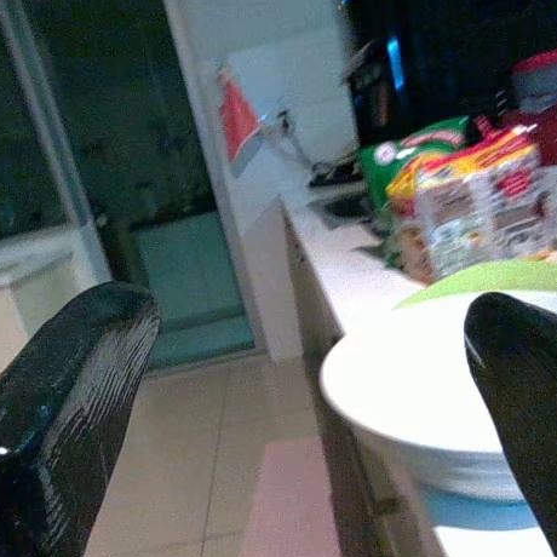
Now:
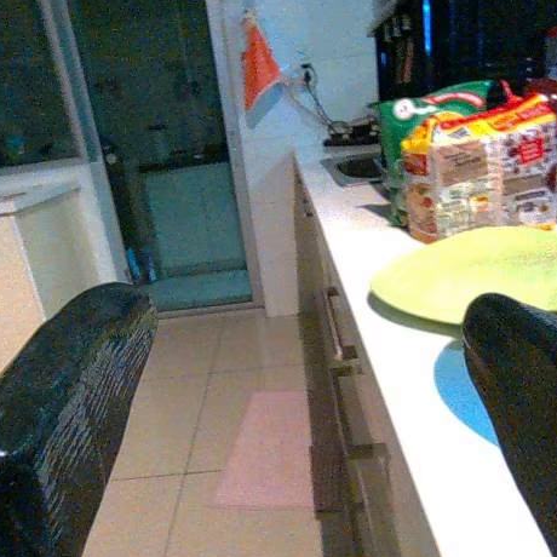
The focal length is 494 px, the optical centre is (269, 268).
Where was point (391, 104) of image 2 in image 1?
[372, 149]
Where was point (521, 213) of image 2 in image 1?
[514, 245]
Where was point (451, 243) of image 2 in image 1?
[449, 283]
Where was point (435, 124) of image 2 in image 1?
[417, 166]
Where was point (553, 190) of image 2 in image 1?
[543, 219]
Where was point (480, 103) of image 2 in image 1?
[458, 141]
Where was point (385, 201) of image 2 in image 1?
[377, 242]
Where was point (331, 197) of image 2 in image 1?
[322, 241]
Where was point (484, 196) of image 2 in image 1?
[476, 232]
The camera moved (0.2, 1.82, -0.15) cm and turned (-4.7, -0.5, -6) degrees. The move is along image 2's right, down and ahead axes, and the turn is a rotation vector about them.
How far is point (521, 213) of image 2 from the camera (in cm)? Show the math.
Match in image 1: (514, 245)
Lens distortion: small
With the camera's turn undone = (514, 245) rotated by (4.7, 0.5, 6) degrees = (524, 230)
Disparity in y = 230 - 213 = 17 px
Pixels from centre = 230 - 268 = -38 px
Depth = (focal length * move down - pixels from centre * move ahead) / disparity = (494 * 1.82 - (-38) * (-0.15)) / 17 = (899.08 - 5.7) / 17 = 893.38 / 17 = 52.6 cm
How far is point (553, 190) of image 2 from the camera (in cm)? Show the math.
Match in image 1: (543, 219)
Lens distortion: small
With the camera's turn undone = (543, 219) rotated by (4.7, 0.5, 6) degrees = (557, 207)
Disparity in y = 207 - 190 = 17 px
Pixels from centre = 207 - 268 = -61 px
Depth = (focal length * move down - pixels from centre * move ahead) / disparity = (494 * 1.82 - (-61) * (-0.15)) / 17 = (899.08 - 9.15) / 17 = 889.93 / 17 = 52.3 cm
